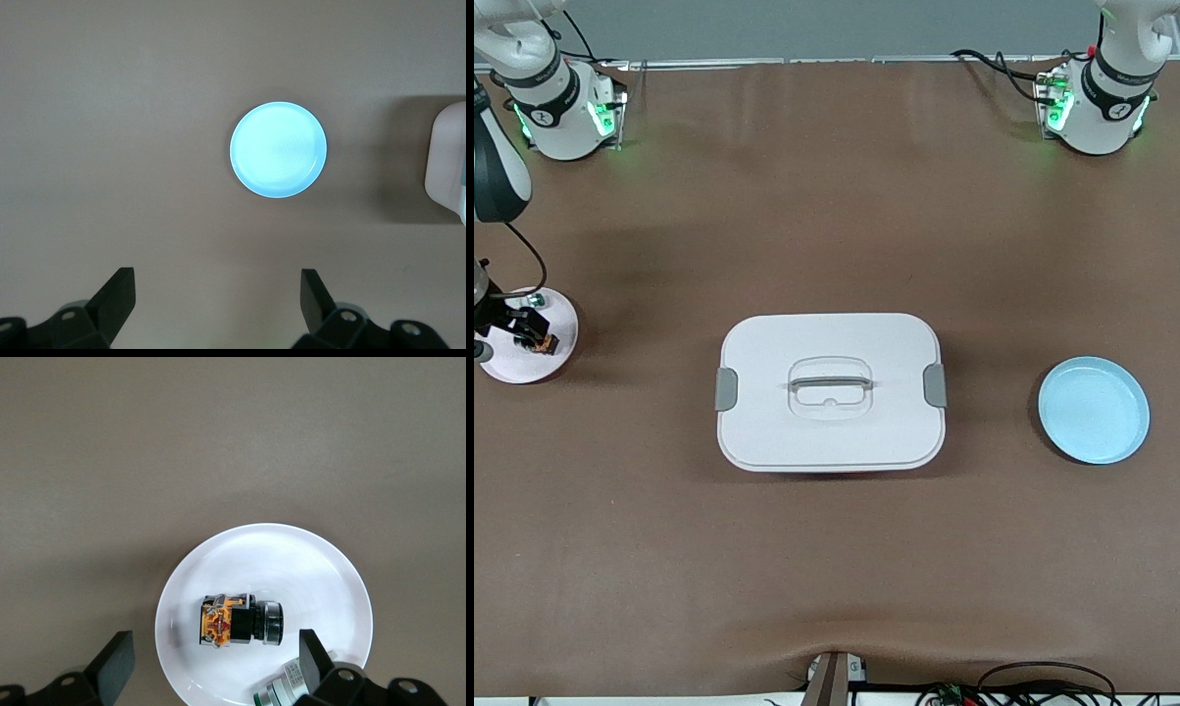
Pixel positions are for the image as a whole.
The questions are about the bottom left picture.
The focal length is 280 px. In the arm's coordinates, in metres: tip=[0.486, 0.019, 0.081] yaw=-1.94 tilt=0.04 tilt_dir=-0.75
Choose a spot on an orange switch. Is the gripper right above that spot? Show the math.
Orange switch: pixel (240, 621)
Going straight down, the gripper lands at: (219, 596)
Offset right in the picture ≈ 0.016 m
Offset up in the picture ≈ -0.015 m
Picture right, in the arm's axes = (cos(yaw), sin(yaw)) = (cos(-1.94), sin(-1.94)) = (-0.361, -0.933)
Picture up, in the arm's axes = (-sin(yaw), cos(yaw)) = (0.933, -0.361)
Move = offset right × picture right + offset up × picture up = 0.016 × (-0.361, -0.933) + (-0.015) × (0.933, -0.361) = (-0.020, -0.010) m
Goal = tip + move = (0.486, 0.019) + (-0.020, -0.010) = (0.466, 0.009) m
Distance to move = √((-0.020)² + (-0.010)²) = 0.022 m
Lined up (within 0.02 m)? 0.022 ≥ 0.02, so no
